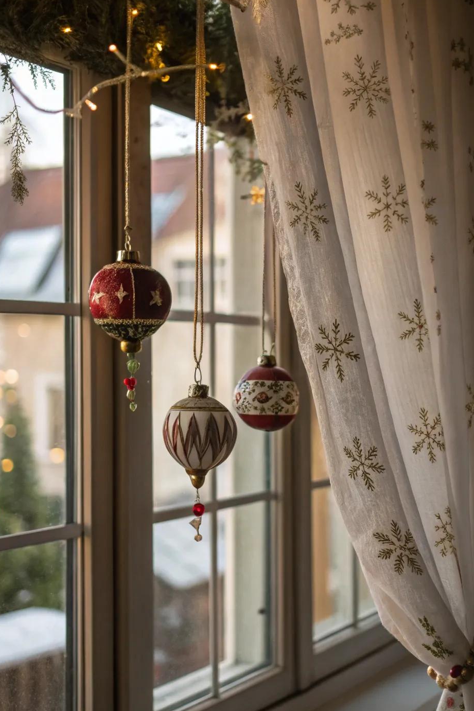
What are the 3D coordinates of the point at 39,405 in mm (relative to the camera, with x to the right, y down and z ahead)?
(-345, 88, 1274)

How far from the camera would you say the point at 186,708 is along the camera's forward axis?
146cm

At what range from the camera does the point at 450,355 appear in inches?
49.0

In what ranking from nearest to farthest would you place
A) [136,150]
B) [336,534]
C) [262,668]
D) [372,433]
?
[372,433], [136,150], [262,668], [336,534]

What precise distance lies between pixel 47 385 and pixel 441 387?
685 millimetres

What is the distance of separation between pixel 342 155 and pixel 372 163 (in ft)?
0.17

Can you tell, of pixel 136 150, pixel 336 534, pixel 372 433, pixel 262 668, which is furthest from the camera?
pixel 336 534

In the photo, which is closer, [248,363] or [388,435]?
[388,435]

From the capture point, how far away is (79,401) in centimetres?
130

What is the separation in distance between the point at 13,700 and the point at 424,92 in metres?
1.24

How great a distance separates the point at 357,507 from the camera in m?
1.15

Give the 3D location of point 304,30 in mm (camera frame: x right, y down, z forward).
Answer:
(109, -522, 1174)

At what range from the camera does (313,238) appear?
114 centimetres

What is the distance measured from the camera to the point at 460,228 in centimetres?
130

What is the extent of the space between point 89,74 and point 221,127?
36 centimetres

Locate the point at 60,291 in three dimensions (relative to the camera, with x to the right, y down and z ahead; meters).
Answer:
(-0.31, -0.11, 1.30)

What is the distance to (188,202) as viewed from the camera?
158cm

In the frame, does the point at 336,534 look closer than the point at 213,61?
No

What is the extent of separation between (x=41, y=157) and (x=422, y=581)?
3.11 ft

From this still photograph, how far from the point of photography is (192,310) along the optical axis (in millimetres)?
1518

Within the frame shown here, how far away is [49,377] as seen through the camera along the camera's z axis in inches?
50.7

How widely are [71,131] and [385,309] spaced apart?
0.64 meters

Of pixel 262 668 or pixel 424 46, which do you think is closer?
pixel 424 46
